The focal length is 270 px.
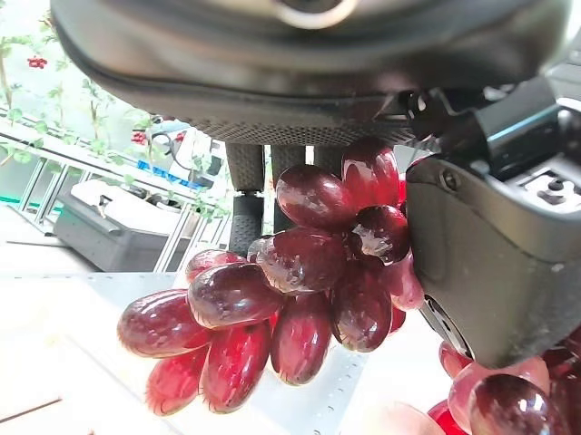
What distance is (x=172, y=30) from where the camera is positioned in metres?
0.042

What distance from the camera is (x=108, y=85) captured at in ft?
0.179

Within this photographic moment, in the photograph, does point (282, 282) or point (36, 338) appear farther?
point (36, 338)

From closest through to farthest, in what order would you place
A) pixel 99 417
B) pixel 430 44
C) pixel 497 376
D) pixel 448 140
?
1. pixel 430 44
2. pixel 448 140
3. pixel 497 376
4. pixel 99 417

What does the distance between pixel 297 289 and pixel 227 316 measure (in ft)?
0.069

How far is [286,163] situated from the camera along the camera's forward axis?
0.125 meters

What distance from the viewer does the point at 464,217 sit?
0.069 metres

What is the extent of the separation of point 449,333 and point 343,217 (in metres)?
0.055

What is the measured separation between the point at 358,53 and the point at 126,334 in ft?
0.327

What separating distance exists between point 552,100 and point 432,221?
0.037 m

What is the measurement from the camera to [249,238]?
0.427 feet

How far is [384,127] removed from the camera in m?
0.086

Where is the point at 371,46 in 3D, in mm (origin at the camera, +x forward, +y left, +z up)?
(43, -10, 28)

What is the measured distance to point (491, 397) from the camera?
0.263 ft

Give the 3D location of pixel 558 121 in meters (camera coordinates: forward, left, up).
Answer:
(0.054, -0.049, 0.020)

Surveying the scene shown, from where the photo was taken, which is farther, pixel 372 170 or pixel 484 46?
pixel 372 170

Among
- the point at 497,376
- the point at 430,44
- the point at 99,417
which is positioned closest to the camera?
the point at 430,44

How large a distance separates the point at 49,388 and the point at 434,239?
19.17 inches

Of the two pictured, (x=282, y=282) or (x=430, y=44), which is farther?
(x=282, y=282)

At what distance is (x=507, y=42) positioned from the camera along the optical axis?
43mm

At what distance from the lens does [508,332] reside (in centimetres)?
7.2

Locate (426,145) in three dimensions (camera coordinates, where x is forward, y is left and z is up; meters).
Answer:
(0.073, -0.032, 0.022)
